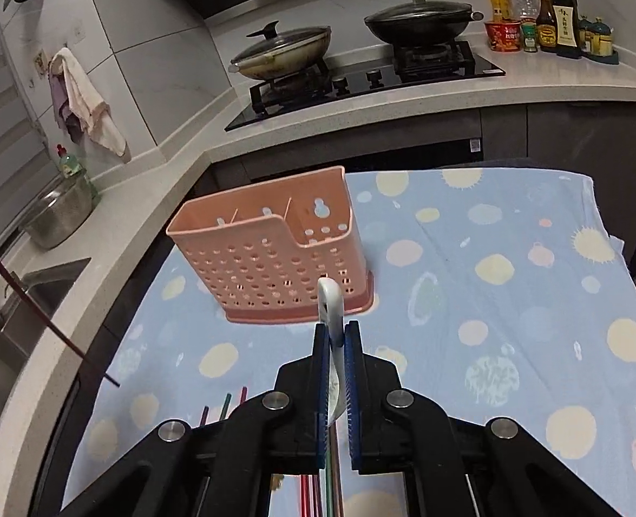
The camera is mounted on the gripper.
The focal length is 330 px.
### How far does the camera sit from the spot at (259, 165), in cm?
82.2 centimeters.

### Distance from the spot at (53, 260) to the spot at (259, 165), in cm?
60.4 centimeters.

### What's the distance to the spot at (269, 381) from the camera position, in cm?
32.8 centimeters.

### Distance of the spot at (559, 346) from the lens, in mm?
249 millimeters.

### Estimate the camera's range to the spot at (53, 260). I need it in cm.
66.0 centimeters.

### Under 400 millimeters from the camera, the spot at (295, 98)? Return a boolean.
False

